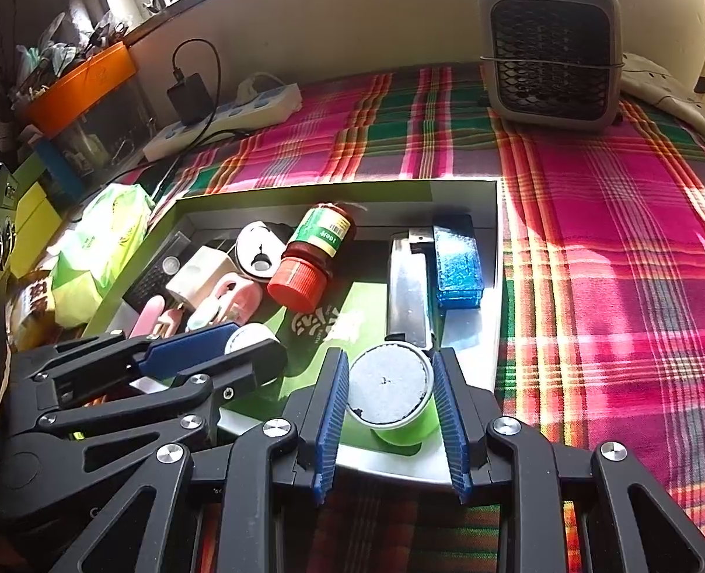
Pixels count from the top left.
Operator: Report the depth value at point x=590, y=126. Use m. Roughly is fine.
Robot: 0.22
Operator: For this image, is point x=241, y=34 less than 0.72 m away from the camera?
Robot: yes
Operator: What's the z-distance of point x=222, y=173 from the camera (m)? Roughly is fine.
Robot: 0.34
Operator: Given point x=325, y=31 and point x=239, y=407, return the one farther from the camera.
Robot: point x=325, y=31
Operator: Can you tell if point x=164, y=144 is more than 0.6 m away from the camera?
Robot: no
Operator: Quick check: how far is point x=164, y=144 from point x=239, y=407 (m)? Roughly is fine.
Robot: 0.44
